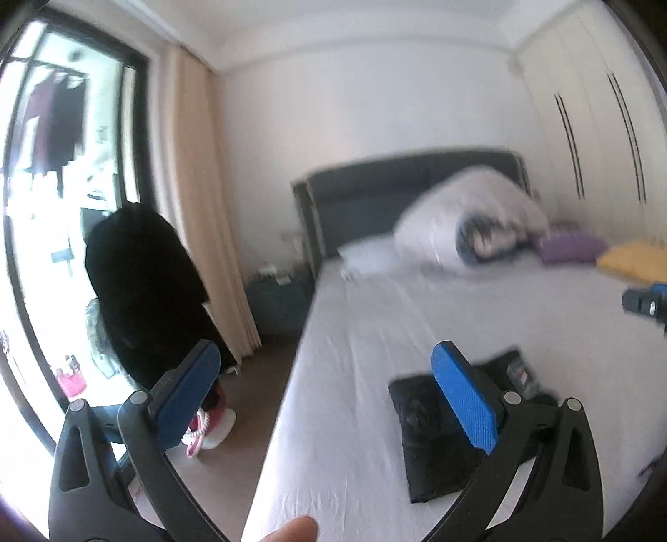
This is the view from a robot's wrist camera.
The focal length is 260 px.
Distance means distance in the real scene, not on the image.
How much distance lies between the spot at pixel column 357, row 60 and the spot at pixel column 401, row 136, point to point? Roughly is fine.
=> Approximately 89cm.
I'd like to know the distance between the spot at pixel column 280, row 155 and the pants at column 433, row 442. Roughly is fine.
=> Approximately 222cm.
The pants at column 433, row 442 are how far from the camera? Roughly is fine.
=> Approximately 26cm.
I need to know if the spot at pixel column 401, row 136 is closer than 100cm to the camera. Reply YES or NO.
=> NO.
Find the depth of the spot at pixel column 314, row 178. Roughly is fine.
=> Approximately 201cm.
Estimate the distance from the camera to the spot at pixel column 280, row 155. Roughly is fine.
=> Approximately 203cm.
